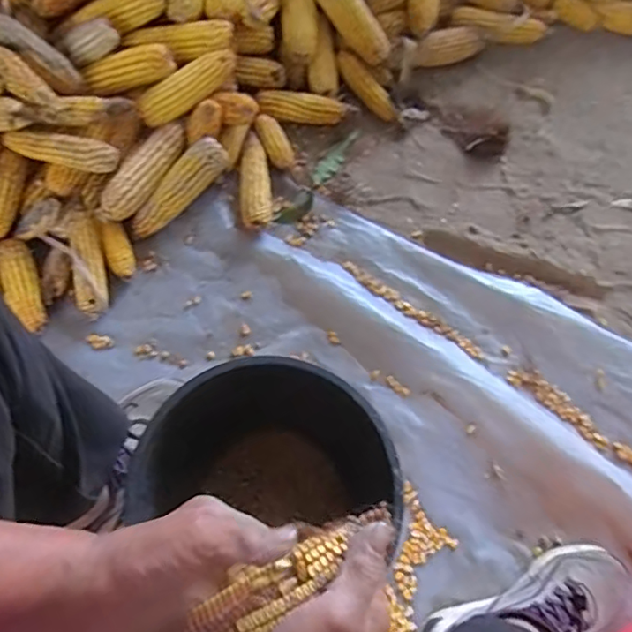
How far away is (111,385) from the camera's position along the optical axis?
672mm

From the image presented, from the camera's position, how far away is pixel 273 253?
2.403 feet

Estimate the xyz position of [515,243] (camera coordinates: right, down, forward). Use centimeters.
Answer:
(26.9, -9.9, 74.9)

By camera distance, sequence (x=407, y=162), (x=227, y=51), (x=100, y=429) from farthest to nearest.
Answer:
1. (x=407, y=162)
2. (x=227, y=51)
3. (x=100, y=429)

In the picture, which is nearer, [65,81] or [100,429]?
[100,429]

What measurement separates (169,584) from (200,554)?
2.5 centimetres

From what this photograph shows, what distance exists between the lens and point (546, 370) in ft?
2.292

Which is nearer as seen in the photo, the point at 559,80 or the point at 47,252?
the point at 47,252

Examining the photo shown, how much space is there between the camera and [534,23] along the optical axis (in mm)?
799

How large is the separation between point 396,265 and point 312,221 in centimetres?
13.0

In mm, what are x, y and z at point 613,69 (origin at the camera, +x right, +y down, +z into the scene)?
(430, -356, 798)

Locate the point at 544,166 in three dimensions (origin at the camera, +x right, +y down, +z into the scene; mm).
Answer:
(321, -211, 779)

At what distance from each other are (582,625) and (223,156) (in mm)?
659

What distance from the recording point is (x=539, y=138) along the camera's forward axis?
0.790 metres

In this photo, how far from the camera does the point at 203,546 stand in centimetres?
29.8

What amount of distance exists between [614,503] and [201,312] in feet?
1.751

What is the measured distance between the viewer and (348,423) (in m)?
0.651

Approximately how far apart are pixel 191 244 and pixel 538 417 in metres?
0.495

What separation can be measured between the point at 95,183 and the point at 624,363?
27.97 inches

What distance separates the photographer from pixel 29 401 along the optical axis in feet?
1.199

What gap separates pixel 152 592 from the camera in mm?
297

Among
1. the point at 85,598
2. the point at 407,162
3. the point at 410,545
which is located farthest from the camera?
the point at 407,162

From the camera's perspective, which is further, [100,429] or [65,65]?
[65,65]
